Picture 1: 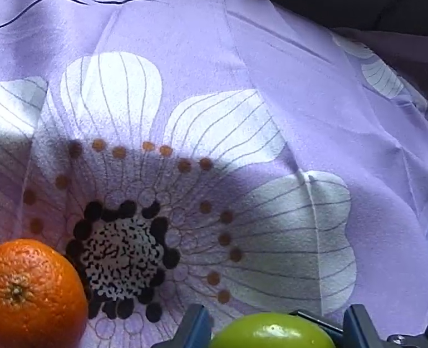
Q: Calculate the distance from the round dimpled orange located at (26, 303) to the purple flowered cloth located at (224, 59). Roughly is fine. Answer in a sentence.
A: The real-world distance between the round dimpled orange located at (26, 303) and the purple flowered cloth located at (224, 59) is approximately 20cm.
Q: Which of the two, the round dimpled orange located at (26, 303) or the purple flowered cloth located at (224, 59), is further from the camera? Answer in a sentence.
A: Ranking the round dimpled orange located at (26, 303) and the purple flowered cloth located at (224, 59) by depth, the farther comes out as the purple flowered cloth.
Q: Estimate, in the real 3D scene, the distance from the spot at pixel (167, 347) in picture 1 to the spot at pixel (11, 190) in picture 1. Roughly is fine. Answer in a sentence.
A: The spot at pixel (167, 347) in picture 1 and the spot at pixel (11, 190) in picture 1 are 8cm apart.
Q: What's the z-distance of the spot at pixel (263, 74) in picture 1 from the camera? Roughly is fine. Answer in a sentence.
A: Along the camera's viewing axis, the spot at pixel (263, 74) in picture 1 is 27cm out.
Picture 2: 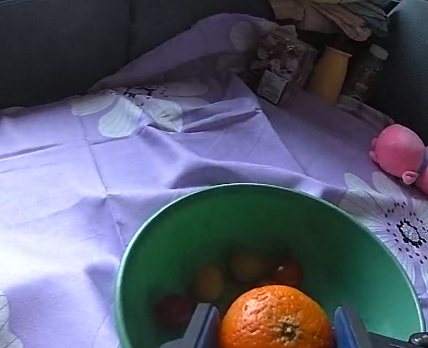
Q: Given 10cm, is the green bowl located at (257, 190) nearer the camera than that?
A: no
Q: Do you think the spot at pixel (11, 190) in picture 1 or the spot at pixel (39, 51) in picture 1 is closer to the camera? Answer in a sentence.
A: Depth-wise, of the spot at pixel (11, 190) in picture 1 and the spot at pixel (39, 51) in picture 1, the nearer is the spot at pixel (11, 190) in picture 1.
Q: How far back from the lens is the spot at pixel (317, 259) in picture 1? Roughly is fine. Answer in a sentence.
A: The spot at pixel (317, 259) in picture 1 is at a depth of 15cm.
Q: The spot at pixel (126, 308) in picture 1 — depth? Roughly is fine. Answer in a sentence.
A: The z-distance from the camera to the spot at pixel (126, 308) in picture 1 is 12cm.
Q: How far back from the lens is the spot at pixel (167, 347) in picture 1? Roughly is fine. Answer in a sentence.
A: The distance between the lens and the spot at pixel (167, 347) in picture 1 is 9cm.
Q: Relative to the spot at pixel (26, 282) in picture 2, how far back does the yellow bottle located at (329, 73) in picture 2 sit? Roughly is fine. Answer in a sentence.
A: Relative to the spot at pixel (26, 282) in picture 2, the yellow bottle located at (329, 73) in picture 2 is further back by 45cm.
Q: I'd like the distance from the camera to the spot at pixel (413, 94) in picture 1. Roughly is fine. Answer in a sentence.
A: The distance between the lens and the spot at pixel (413, 94) in picture 1 is 41cm.
